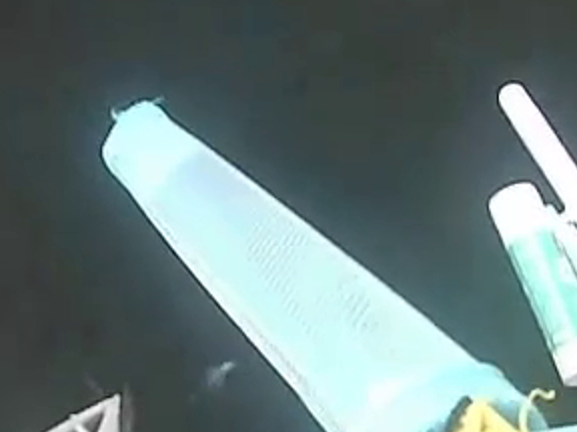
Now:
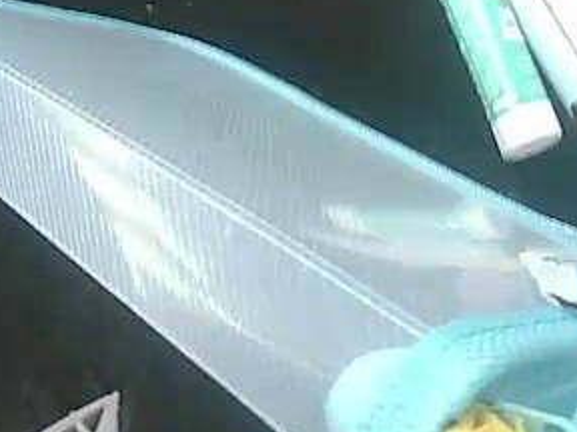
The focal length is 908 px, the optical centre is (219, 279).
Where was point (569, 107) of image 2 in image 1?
out of view
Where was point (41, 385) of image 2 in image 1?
out of view
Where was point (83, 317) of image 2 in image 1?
out of view
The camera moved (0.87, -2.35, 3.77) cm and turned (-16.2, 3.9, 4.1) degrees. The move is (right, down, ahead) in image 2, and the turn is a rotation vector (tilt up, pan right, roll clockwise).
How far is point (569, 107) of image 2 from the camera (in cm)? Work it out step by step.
Match in image 1: out of view, so can't triangulate
Estimated depth ~ 26.5 cm
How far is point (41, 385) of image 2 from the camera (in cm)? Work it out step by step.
Match in image 1: out of view, so can't triangulate
Estimated depth ~ 27.4 cm
